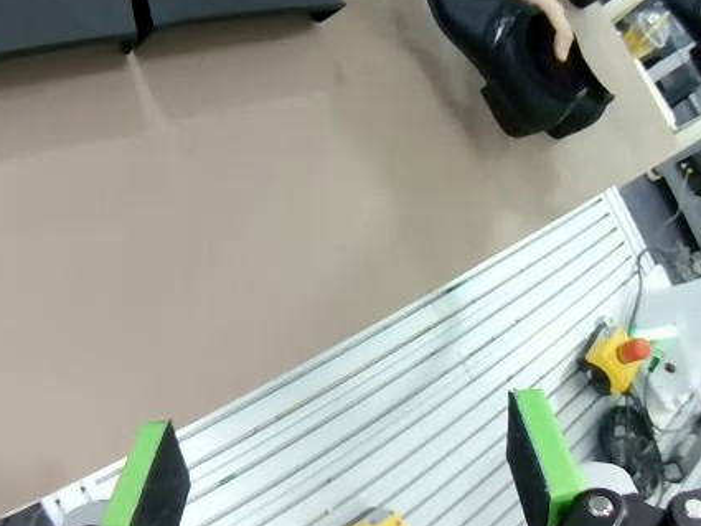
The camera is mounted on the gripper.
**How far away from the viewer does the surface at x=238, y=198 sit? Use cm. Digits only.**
54

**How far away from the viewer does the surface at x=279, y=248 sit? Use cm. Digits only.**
55

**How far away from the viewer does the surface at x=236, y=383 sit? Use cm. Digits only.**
49

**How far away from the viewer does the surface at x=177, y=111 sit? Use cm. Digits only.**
54

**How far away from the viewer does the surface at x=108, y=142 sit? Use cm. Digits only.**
49

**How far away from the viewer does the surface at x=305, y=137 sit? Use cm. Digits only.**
59

